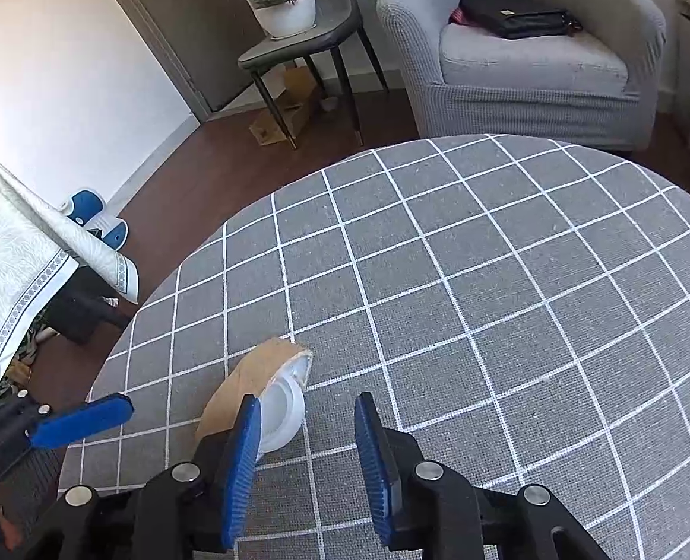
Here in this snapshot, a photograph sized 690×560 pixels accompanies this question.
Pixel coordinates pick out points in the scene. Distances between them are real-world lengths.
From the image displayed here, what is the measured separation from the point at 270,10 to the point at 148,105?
120.5 centimetres

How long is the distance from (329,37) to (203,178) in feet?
2.95

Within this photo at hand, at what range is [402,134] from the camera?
122.6cm

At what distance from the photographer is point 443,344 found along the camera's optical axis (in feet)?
0.51

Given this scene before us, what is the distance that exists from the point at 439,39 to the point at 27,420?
3.272ft

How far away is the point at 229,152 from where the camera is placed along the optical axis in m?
1.63

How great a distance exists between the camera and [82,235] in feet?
1.75

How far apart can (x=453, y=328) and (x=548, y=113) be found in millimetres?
847

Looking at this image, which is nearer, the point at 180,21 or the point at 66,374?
the point at 66,374

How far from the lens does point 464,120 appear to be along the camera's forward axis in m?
0.84

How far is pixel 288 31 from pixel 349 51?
40.8 centimetres

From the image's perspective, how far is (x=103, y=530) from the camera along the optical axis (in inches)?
1.97

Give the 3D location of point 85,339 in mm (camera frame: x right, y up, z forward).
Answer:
(-975, -209, 1111)

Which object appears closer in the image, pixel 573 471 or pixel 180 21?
pixel 573 471

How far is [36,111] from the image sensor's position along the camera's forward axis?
1184 mm

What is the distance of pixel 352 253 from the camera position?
0.679ft

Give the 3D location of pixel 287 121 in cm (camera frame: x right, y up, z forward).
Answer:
(-22.6, 66.5, 140.7)

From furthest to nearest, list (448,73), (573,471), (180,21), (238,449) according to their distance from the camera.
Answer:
(180,21), (448,73), (573,471), (238,449)

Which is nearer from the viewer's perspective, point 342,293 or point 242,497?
point 242,497

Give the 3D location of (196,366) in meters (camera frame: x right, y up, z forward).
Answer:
(-0.084, -0.049, 0.191)

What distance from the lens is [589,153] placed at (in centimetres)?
19.8

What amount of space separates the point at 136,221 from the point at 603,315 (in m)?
1.85

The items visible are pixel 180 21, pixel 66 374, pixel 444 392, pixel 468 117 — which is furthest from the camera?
pixel 180 21
